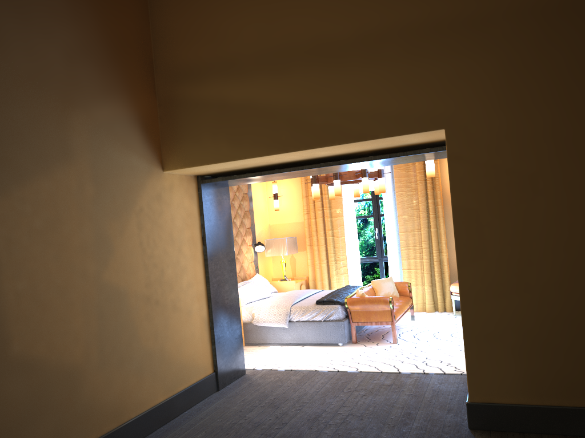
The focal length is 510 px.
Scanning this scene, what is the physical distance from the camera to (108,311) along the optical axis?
3847 mm

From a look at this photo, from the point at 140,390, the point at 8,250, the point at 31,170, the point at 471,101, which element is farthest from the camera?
the point at 140,390

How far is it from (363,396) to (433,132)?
2.42 metres

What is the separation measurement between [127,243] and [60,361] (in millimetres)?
1066

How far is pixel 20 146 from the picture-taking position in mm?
3249

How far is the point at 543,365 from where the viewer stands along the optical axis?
3.51 m

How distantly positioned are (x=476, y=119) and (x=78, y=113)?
2.90 metres

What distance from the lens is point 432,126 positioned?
3.73 metres

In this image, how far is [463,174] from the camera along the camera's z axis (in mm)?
3659

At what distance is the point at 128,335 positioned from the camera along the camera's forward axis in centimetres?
403

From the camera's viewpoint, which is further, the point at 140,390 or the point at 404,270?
the point at 404,270

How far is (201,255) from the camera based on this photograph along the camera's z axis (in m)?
5.10

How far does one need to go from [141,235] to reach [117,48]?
156 cm

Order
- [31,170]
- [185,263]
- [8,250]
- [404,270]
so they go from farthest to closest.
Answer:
[404,270]
[185,263]
[31,170]
[8,250]

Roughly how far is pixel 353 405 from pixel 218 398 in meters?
1.35

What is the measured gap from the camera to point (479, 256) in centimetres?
364

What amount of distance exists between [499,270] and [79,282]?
9.80 ft

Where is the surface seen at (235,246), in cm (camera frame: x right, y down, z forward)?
(-91, 27, 806)

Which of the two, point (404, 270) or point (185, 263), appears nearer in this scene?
point (185, 263)

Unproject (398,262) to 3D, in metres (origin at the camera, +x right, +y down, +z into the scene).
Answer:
(1.78, 0.55, 8.49)

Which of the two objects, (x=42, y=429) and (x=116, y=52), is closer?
(x=42, y=429)

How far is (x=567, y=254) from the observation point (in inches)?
135

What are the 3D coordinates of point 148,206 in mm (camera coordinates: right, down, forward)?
(-1250, -204, 4391)
